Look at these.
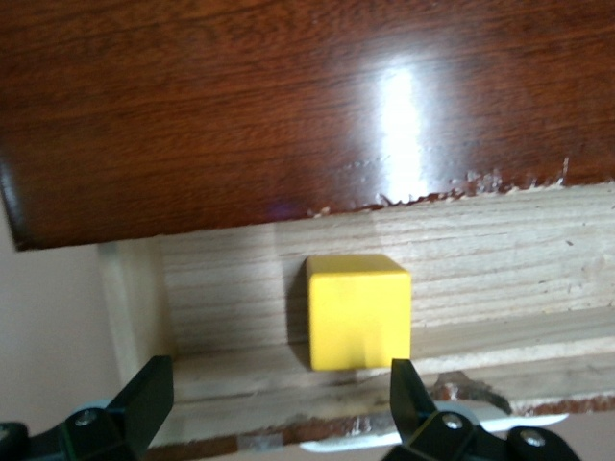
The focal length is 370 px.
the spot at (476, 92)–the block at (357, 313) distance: 10.7 cm.
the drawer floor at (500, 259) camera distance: 22.8 cm.
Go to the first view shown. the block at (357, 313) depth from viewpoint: 17.8 cm.
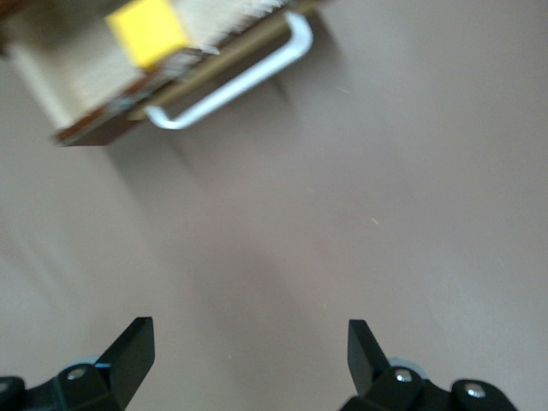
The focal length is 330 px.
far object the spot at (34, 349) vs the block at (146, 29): The spot at (34, 349).
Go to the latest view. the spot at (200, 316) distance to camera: 52.0 cm.
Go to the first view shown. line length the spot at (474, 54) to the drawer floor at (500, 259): 13.9 cm.
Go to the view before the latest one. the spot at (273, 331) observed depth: 22.7 cm.
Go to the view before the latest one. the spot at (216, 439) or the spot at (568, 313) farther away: The spot at (568, 313).
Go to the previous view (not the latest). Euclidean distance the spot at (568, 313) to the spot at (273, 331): 18.5 cm.
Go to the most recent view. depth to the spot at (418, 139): 46.2 cm.
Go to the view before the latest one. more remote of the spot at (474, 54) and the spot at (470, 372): The spot at (470, 372).
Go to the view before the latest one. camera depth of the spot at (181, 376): 20.1 cm.
